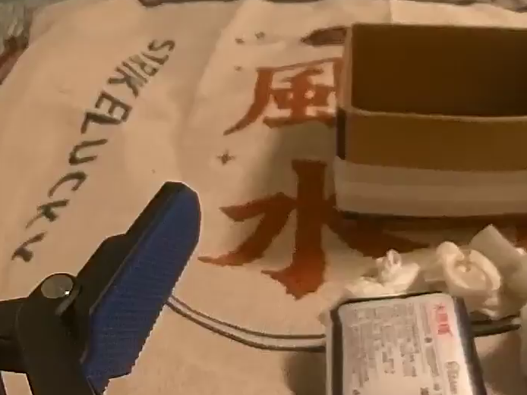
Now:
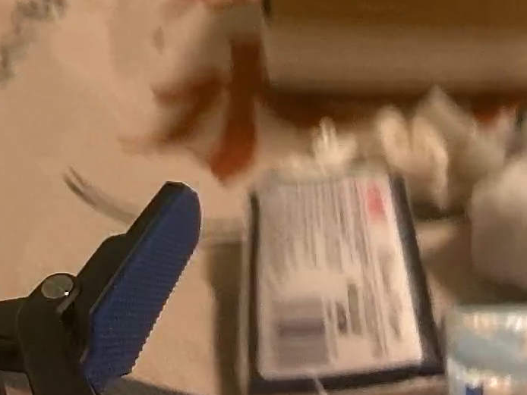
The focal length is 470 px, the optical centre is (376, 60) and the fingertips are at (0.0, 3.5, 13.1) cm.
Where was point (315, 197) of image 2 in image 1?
[390, 316]
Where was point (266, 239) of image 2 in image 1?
[349, 353]
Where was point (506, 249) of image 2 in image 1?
out of view
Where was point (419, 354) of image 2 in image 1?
out of view
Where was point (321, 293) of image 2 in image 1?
out of view
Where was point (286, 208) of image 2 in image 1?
[365, 327]
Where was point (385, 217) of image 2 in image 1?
[450, 333]
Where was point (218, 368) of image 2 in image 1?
out of view
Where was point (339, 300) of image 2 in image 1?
out of view
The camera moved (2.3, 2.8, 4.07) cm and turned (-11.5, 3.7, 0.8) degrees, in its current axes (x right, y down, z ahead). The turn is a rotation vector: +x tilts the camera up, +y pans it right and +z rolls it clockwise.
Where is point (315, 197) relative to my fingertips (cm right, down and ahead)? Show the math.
In image 1: (390, 316)
Lens distortion: too large to triangulate
Estimated depth ≈ 21.0 cm
Right of the camera ≈ -2.8 cm
Down from the camera ≈ 6.4 cm
Offset = (right, down, depth) − fingertips = (-2.8, 6.4, 21.0) − (0.0, 3.5, 13.1) = (-2.8, 2.9, 7.9) cm
Would the fingertips close on that exact spot? no
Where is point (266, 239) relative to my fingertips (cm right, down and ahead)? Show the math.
In image 1: (349, 353)
Lens distortion: too large to triangulate
Estimated depth ≈ 19.2 cm
Right of the camera ≈ -4.8 cm
Down from the camera ≈ 7.9 cm
Offset = (right, down, depth) − fingertips = (-4.8, 7.9, 19.2) − (0.0, 3.5, 13.1) = (-4.8, 4.4, 6.1) cm
Would the fingertips close on that exact spot? no
